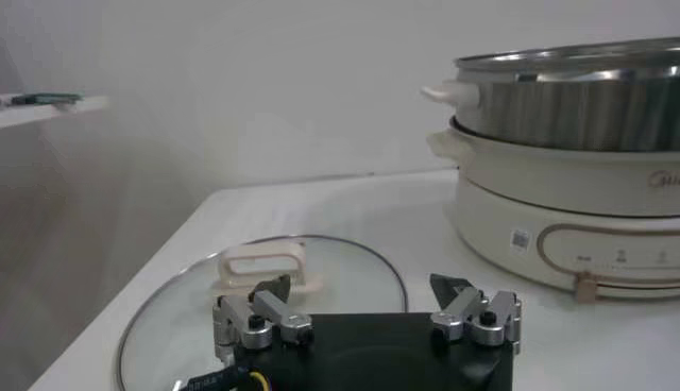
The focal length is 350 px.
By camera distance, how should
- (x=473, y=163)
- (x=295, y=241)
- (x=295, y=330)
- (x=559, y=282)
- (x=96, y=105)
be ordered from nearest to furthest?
1. (x=295, y=330)
2. (x=559, y=282)
3. (x=473, y=163)
4. (x=295, y=241)
5. (x=96, y=105)

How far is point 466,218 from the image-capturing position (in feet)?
1.339

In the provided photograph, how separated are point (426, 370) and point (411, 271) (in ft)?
0.896

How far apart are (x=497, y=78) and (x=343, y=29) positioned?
1.225 ft

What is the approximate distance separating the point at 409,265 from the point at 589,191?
195 mm

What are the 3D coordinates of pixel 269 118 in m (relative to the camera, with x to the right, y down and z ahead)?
(-0.141, -0.153, 0.665)

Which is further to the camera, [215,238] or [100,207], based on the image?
[100,207]

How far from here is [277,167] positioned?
70.3cm

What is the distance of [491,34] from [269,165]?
1.562 feet

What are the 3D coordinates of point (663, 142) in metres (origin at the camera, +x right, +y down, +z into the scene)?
(0.239, -0.042, 0.258)

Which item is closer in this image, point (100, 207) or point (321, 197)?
point (321, 197)

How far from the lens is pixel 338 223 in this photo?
52.8 centimetres

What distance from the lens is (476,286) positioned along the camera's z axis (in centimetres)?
36.5

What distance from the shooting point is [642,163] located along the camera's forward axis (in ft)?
0.878

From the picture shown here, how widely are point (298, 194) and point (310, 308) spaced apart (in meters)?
0.321

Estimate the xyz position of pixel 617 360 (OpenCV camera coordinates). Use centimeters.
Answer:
(21.3, 12.6, 26.8)

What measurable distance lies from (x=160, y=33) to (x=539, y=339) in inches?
27.77

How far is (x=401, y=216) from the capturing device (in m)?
0.532

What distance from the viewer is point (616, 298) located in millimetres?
328

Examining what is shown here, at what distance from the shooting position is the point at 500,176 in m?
0.342

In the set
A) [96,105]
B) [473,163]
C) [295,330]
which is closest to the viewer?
[295,330]

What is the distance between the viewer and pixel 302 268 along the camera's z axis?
337 millimetres

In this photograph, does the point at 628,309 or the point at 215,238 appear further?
the point at 215,238
